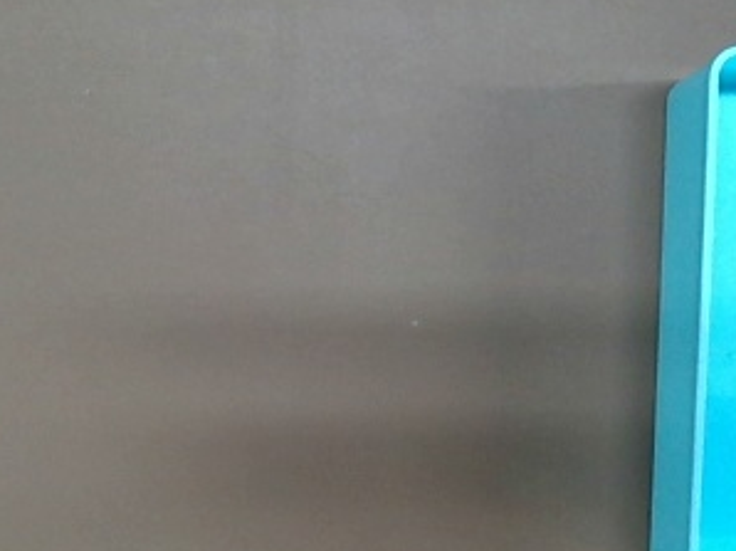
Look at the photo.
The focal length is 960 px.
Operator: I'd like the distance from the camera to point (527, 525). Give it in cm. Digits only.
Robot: 58.3
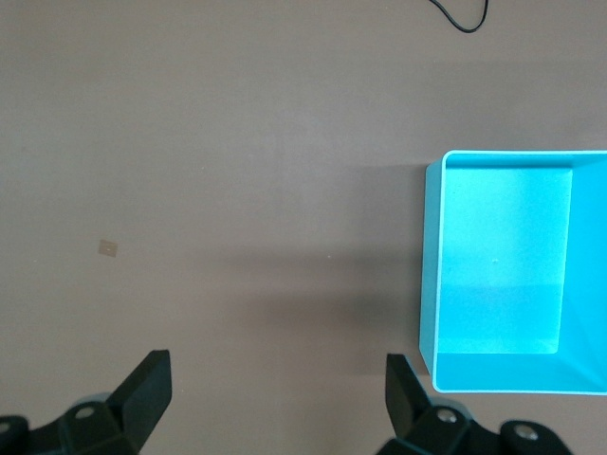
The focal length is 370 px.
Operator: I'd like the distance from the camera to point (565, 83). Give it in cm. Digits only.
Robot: 53.3
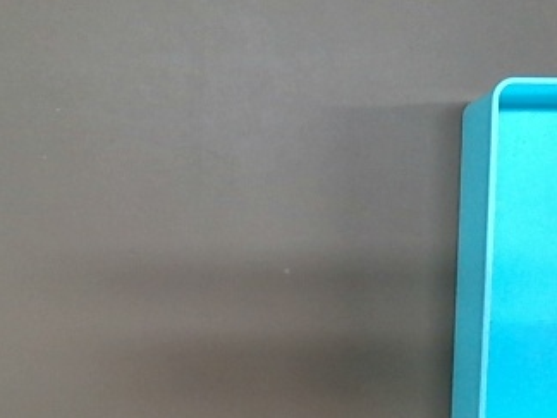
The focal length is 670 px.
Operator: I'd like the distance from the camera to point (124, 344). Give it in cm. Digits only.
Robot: 57.0
